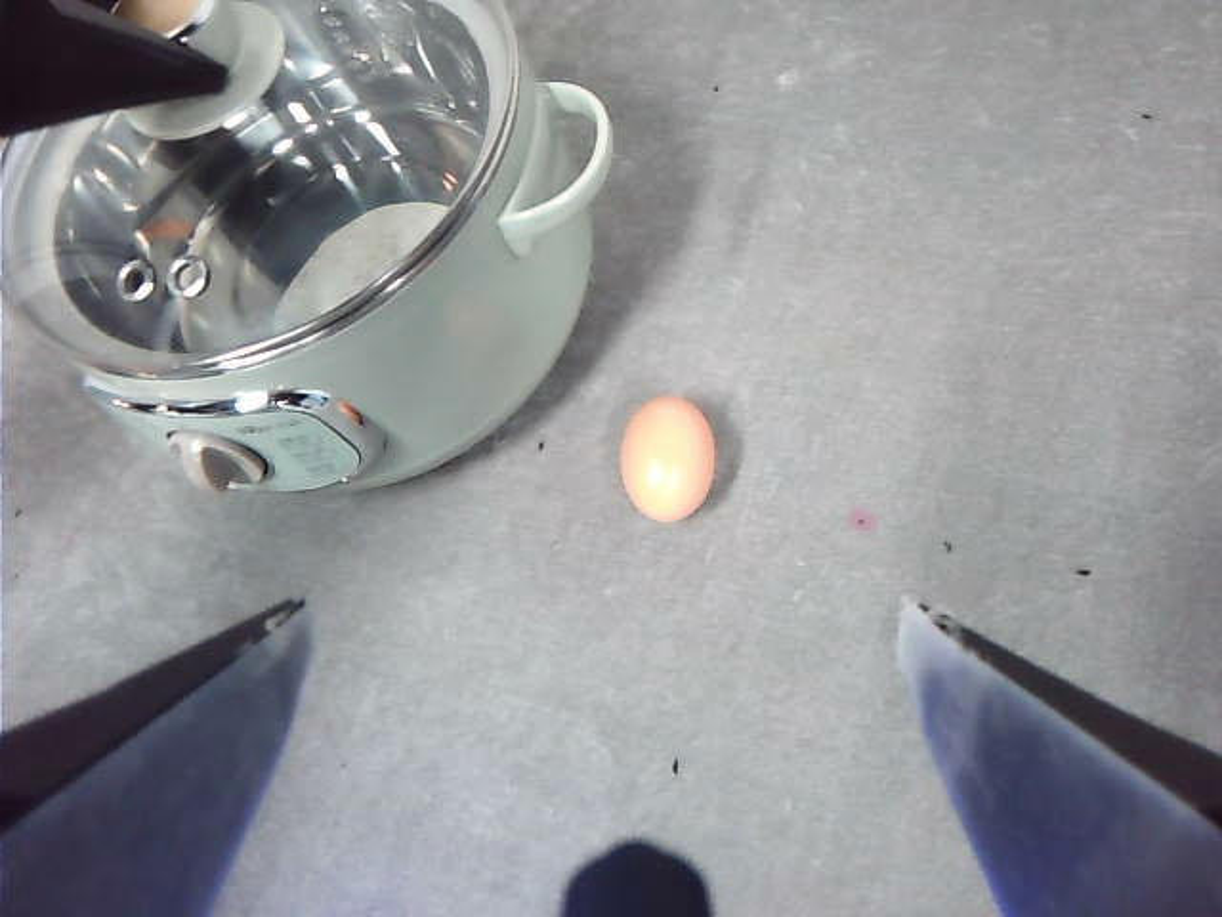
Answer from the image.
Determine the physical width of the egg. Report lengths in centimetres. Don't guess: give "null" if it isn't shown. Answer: 4.3 cm
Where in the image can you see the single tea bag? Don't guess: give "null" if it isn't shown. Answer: null
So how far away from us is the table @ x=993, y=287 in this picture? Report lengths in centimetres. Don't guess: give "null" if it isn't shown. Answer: 40.9 cm
